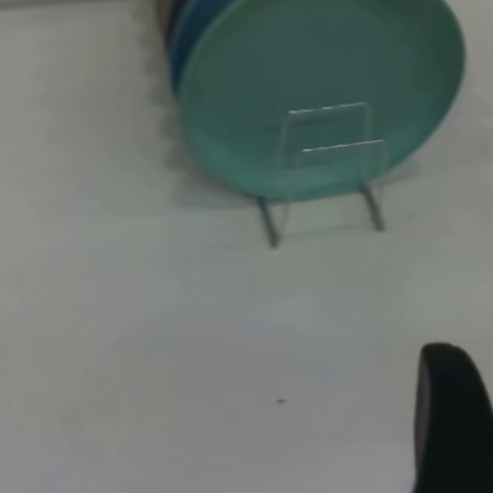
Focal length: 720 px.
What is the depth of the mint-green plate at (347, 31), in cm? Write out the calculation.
Physical size ≈ 19.5 cm
Edges: (195, 156), (445, 2)
Size in the image = √((445 - 195)² + (156 - 2)²) = 294 px
Distance from the camera = focal length × physical size / size in the image = 720 × 19.5 / 294 = 47.8 cm
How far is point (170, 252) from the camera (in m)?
0.532
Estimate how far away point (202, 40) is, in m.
0.435
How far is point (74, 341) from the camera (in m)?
0.489
